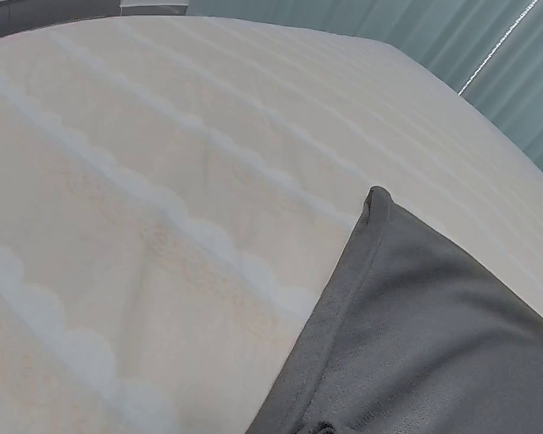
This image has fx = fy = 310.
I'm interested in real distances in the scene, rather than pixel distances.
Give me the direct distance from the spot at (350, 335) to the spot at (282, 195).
About 4.0 inches.
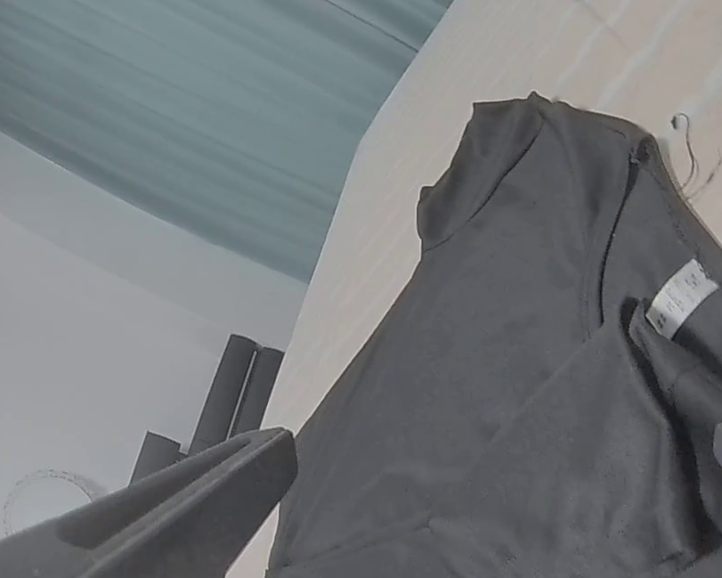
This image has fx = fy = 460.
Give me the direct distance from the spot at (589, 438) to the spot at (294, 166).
About 88.8 inches.
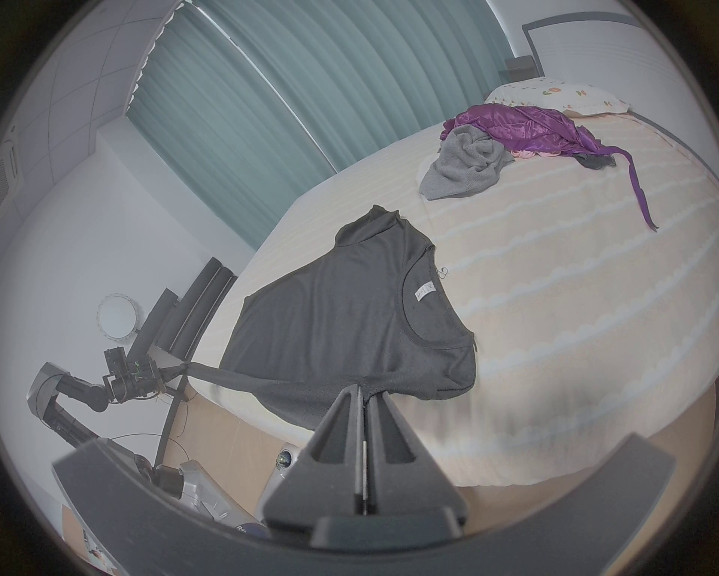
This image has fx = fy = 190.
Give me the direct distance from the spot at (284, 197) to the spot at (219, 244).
About 44.3 inches.
